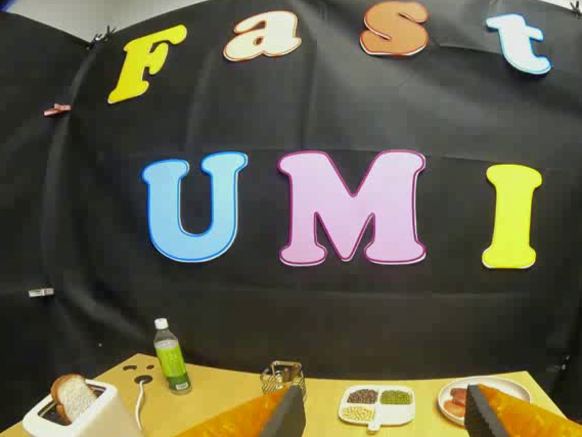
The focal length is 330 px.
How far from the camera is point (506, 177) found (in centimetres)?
74.9

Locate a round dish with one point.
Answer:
(511,391)

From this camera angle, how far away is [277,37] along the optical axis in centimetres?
91.4

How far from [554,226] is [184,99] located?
3.877ft

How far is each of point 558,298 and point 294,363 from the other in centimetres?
76.0

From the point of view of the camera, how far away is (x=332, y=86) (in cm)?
86.2

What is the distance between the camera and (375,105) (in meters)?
0.834

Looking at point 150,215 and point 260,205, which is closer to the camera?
point 260,205

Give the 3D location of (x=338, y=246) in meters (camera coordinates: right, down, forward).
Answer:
(0.117, 0.079, 0.831)

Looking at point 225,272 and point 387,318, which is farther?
point 225,272

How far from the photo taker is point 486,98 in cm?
77.2

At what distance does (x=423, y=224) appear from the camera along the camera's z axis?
791 millimetres

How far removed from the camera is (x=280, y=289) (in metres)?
0.864

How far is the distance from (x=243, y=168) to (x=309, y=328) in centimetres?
51.5

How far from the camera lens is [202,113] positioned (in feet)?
3.111

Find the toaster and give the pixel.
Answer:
(80, 430)

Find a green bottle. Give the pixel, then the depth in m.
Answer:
(171, 357), 0.717 m

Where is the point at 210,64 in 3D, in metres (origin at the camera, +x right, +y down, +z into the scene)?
(-0.296, -0.558, 0.958)

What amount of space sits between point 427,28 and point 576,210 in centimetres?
78.3
